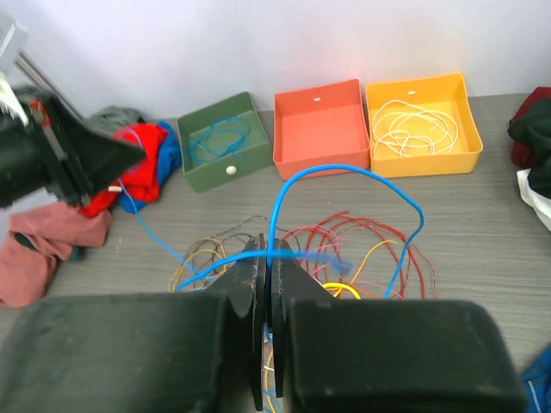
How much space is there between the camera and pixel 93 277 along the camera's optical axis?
0.671 metres

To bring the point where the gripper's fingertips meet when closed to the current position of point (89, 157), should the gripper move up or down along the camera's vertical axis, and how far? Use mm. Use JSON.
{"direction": "up", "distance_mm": 64}

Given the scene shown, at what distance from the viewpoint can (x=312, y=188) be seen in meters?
0.660

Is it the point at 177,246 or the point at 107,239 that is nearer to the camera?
the point at 177,246

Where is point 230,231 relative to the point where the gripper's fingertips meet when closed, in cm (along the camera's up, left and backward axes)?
(-3.2, 8.7, -50.3)

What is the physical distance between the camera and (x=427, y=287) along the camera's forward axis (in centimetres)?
51.0

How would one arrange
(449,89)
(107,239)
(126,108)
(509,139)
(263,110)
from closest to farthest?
1. (509,139)
2. (449,89)
3. (107,239)
4. (263,110)
5. (126,108)

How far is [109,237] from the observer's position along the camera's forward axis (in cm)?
71.9

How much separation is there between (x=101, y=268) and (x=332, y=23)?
2.145ft

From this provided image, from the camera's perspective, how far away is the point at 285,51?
0.677m

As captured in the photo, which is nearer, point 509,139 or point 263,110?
point 509,139

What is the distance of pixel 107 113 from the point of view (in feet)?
2.849

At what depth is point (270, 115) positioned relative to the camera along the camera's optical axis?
806 mm

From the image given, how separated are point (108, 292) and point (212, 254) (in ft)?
0.713

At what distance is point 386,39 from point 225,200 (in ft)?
1.427

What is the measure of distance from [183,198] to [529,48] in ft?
2.332

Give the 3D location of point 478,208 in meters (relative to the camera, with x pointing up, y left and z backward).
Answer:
(-0.004, -0.337, -0.559)

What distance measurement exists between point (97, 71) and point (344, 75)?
588 millimetres

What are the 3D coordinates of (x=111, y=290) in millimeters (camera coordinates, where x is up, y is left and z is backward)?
(-162, 318, -644)

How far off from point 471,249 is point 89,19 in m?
0.847

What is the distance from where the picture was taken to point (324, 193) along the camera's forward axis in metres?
0.648

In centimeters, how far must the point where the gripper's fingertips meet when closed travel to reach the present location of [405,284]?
43.5

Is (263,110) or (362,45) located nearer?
(362,45)

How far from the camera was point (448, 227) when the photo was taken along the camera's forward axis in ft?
1.817

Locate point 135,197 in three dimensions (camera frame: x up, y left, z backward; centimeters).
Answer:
(1.9, 30.5, -72.5)

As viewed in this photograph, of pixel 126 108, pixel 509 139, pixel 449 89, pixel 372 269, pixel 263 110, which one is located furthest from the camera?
pixel 126 108

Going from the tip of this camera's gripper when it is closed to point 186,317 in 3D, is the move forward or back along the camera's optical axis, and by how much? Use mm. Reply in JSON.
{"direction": "back", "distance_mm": 116}
